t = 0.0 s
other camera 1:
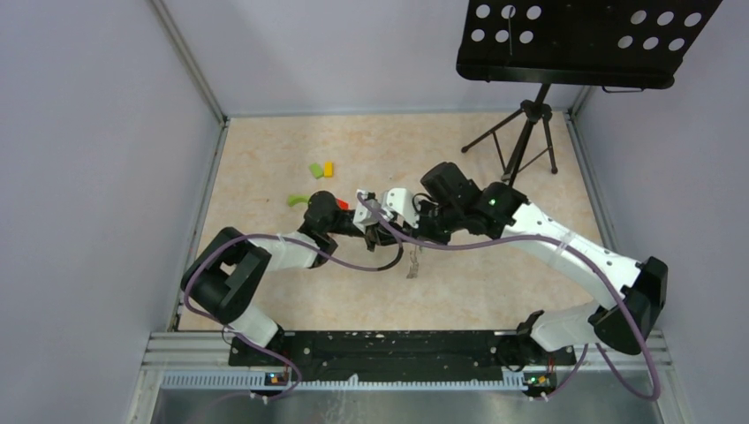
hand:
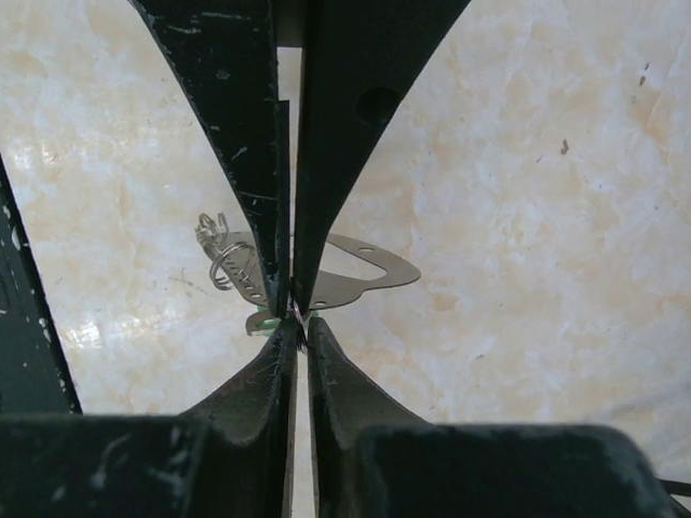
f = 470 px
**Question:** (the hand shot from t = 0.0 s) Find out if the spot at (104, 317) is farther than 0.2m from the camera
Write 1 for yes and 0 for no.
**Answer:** 1

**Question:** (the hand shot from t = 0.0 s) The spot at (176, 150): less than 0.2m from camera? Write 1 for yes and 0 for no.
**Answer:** 0

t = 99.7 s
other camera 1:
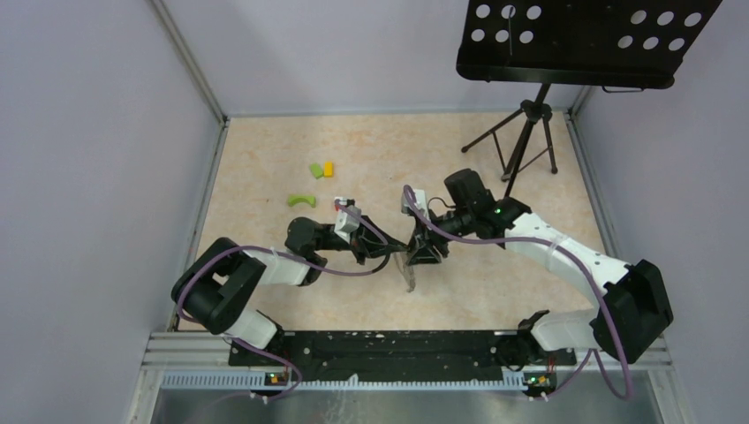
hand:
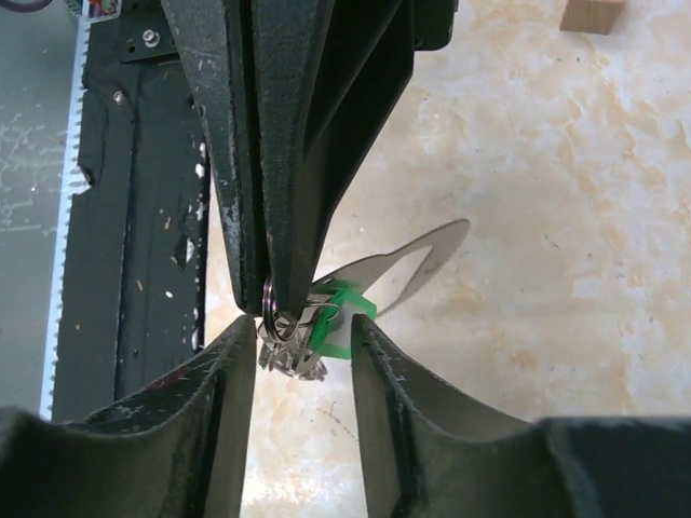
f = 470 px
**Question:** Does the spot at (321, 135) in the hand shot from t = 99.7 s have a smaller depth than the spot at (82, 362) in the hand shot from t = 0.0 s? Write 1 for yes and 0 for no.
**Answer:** 1

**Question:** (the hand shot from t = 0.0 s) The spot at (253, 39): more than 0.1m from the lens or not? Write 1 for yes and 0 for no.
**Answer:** 0

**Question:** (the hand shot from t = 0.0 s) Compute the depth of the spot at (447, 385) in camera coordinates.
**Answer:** 0.379m.

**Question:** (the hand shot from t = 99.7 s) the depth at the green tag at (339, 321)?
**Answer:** 0.148m.

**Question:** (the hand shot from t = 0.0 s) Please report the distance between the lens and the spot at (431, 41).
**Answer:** 0.073m.

